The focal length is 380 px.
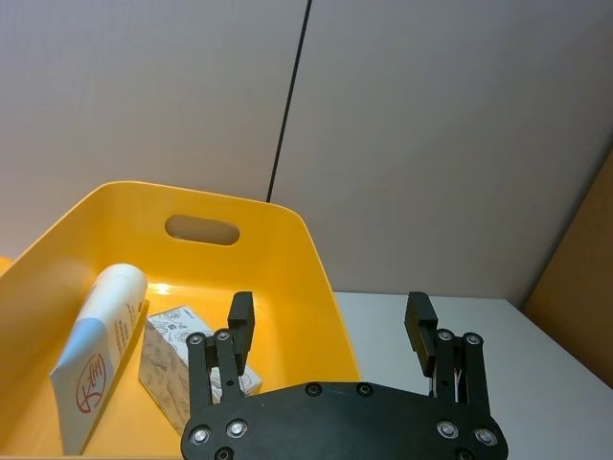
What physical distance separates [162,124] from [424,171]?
30.2cm

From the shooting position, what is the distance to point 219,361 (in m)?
0.139

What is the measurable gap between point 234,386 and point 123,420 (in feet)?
0.654

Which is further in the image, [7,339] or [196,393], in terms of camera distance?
[7,339]

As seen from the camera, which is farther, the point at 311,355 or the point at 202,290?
the point at 202,290

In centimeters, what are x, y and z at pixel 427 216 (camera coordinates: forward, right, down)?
(49.2, 15.6, -1.8)

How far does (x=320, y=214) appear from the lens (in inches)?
17.84

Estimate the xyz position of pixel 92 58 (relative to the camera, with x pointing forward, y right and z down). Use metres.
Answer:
(0.326, -0.189, -0.149)

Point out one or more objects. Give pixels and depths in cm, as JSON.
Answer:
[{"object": "small beige patterned carton", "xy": [174, 362], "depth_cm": 26.3}]

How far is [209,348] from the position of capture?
0.476 feet

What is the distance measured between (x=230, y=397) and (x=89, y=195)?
266 mm

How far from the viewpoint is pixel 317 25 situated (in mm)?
359

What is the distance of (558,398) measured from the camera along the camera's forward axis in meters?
0.425

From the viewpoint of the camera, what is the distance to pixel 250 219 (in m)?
0.396

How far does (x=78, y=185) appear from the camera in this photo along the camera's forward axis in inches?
14.56

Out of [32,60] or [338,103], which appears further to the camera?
[338,103]

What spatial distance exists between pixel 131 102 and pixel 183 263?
0.545 feet

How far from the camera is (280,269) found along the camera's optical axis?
0.409m
